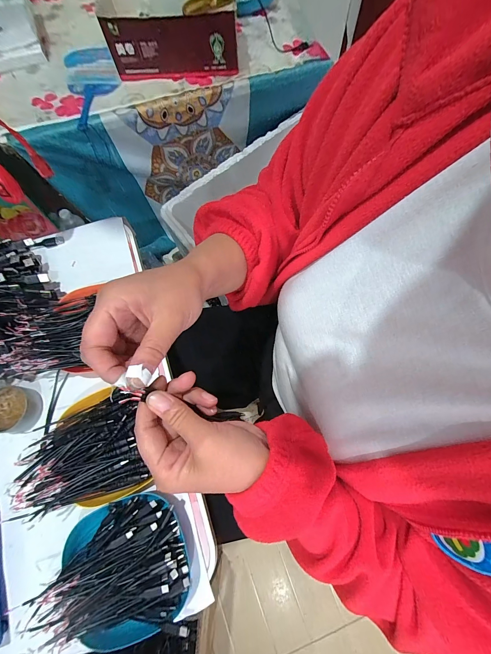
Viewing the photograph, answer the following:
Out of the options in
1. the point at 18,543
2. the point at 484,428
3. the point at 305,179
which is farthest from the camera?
the point at 18,543

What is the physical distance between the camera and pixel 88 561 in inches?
11.71

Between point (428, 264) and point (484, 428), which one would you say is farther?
point (428, 264)

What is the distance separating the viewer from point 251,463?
19.7 cm

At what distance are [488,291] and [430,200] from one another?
0.07 m

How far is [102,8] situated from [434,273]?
28.85 inches

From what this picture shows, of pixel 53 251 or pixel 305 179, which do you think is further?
pixel 53 251

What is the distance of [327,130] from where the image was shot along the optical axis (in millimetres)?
237

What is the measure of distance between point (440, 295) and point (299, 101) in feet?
2.53

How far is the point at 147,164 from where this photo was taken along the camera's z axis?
71.0cm

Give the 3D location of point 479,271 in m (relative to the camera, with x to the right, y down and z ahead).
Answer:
(0.135, -0.031, 0.155)

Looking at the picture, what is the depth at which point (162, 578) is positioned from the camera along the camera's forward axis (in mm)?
283

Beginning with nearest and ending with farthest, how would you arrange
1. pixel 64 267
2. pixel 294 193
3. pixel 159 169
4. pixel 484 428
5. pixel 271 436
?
pixel 484 428 < pixel 271 436 < pixel 294 193 < pixel 64 267 < pixel 159 169

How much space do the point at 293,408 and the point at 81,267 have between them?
1.395 feet

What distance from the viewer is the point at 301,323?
11.10 inches

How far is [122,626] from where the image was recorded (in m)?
0.28

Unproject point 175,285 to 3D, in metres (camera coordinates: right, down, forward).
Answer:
(-0.058, -0.033, 0.233)

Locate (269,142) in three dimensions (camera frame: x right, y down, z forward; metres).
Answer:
(0.065, -0.457, 0.724)

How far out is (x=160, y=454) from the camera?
0.20 metres

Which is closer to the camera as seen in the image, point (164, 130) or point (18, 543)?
point (18, 543)

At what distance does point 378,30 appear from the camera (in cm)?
20.5

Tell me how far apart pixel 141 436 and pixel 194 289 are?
0.12 m

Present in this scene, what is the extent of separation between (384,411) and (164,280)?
204 mm
